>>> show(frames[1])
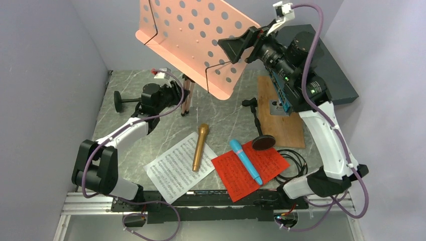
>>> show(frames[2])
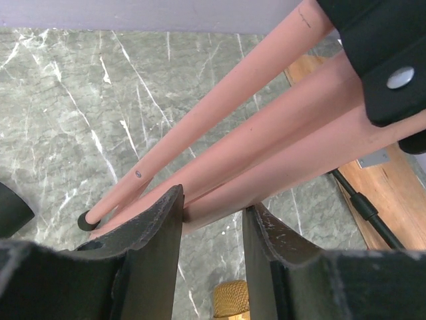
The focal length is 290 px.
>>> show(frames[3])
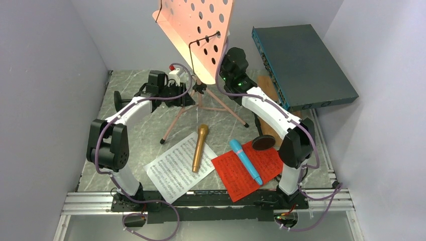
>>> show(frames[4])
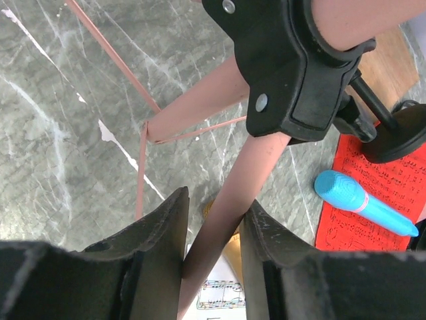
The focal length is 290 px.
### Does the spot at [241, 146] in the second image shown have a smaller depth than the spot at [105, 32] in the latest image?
yes

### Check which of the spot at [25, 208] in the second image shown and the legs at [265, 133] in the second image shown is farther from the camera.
the spot at [25, 208] in the second image shown

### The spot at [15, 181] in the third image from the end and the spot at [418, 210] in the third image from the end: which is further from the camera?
the spot at [418, 210] in the third image from the end

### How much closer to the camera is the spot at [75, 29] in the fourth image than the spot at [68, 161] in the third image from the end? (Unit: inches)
2.6 inches

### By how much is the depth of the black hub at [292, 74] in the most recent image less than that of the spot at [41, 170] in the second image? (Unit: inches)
8.4 inches

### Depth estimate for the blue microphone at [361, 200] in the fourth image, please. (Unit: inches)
approx. 14.4 inches

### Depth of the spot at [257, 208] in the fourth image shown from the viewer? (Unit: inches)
approx. 4.5 inches

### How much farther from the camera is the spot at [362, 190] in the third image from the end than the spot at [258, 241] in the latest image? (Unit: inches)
16.1 inches

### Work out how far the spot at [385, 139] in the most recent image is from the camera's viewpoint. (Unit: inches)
approx. 15.4 inches

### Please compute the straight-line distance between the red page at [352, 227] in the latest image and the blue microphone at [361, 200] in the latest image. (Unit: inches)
approx. 2.6 inches

